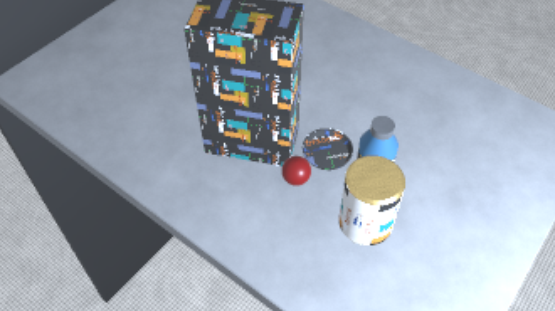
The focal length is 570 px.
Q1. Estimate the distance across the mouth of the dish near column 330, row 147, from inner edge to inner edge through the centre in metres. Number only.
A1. 0.072

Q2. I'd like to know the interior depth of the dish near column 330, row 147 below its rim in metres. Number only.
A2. 0.010

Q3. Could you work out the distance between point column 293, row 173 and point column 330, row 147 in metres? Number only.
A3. 0.098

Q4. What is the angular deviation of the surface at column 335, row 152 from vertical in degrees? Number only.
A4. 90

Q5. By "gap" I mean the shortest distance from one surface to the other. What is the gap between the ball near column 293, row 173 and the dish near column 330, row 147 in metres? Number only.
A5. 0.009

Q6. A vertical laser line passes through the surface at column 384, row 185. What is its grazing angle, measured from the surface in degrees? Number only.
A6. 90

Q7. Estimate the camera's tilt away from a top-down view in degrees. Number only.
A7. 37

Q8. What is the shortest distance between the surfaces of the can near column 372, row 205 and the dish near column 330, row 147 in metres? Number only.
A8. 0.053

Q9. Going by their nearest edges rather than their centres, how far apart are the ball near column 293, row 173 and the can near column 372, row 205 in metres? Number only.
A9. 0.060

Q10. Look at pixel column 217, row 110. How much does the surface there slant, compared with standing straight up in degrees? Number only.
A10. 0

